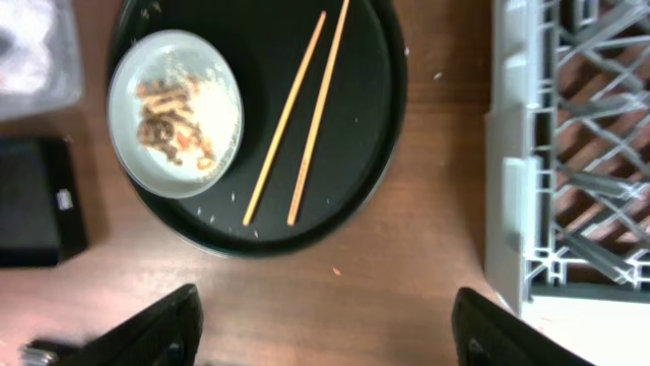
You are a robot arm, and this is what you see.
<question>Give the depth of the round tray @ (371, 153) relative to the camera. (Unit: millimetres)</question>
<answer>approximately 337 millimetres</answer>
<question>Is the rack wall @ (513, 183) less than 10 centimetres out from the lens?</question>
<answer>no</answer>
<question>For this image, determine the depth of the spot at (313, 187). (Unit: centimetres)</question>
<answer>approximately 36.1 centimetres</answer>
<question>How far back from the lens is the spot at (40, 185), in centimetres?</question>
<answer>approximately 49.7 centimetres</answer>
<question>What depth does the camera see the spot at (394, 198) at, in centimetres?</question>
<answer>approximately 33.9 centimetres</answer>
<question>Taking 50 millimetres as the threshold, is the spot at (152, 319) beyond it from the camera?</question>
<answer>yes</answer>
